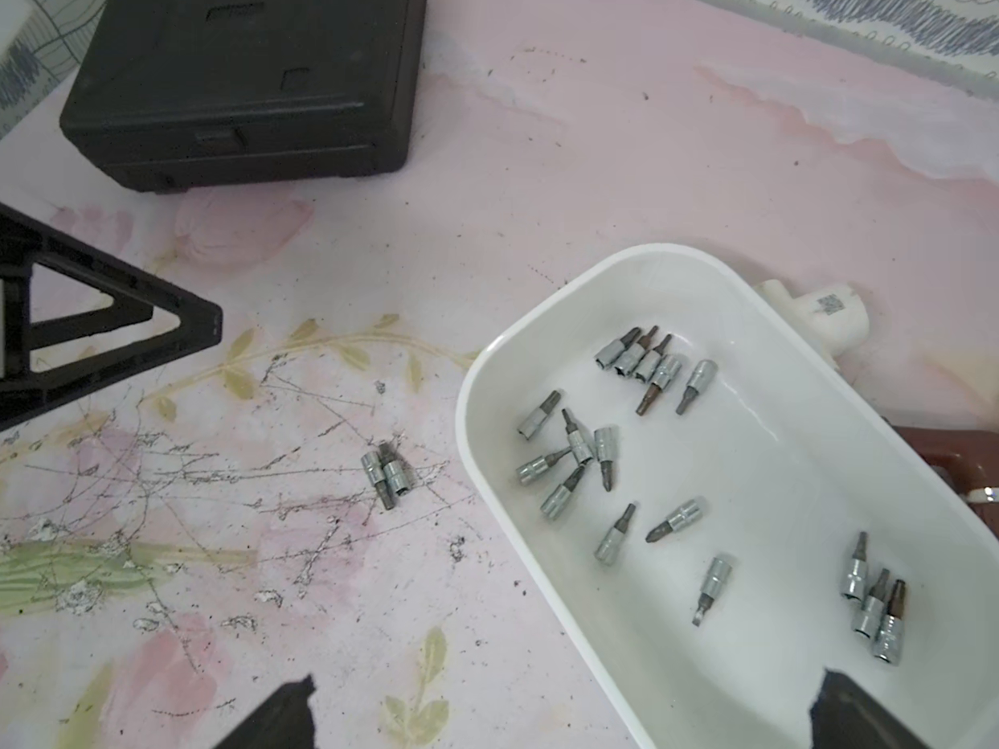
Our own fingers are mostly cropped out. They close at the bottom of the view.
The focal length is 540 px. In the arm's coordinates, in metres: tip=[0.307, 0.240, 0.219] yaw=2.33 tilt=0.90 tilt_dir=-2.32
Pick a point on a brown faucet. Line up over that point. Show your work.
Brown faucet: pixel (996, 477)
Spot straight below the gripper: (586, 678)
Gap right in the image: about 0.206 m
Gap up in the image: about 0.087 m
Image right, in the arm's axes = (cos(yaw), sin(yaw)) = (cos(2.33), sin(2.33)) = (-0.688, 0.725)
Image up, in the arm's axes = (-sin(yaw), cos(yaw)) = (-0.725, -0.688)
Move = gap right * image right + gap up * image up = 0.206 * (-0.688, 0.725) + 0.087 * (-0.725, -0.688) = (-0.205, 0.089) m
Goal = tip + move = (0.307, 0.240) + (-0.205, 0.089) = (0.102, 0.329) m
Distance to move = sqrt((-0.205)^2 + 0.089^2) = 0.223 m
Lined up already (within 0.02 m)? 0.223 >= 0.02, so no
